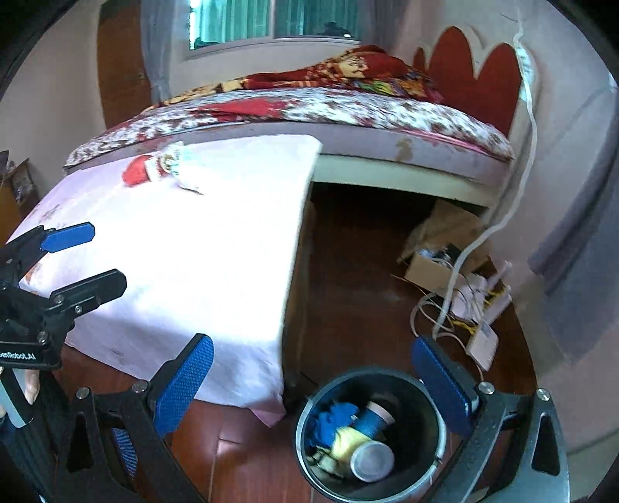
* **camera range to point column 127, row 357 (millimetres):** 323
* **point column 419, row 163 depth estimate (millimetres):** 643
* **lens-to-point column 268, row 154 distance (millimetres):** 454
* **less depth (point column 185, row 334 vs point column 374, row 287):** point column 185, row 334
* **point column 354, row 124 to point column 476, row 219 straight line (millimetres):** 611
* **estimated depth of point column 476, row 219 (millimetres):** 771
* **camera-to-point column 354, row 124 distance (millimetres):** 572
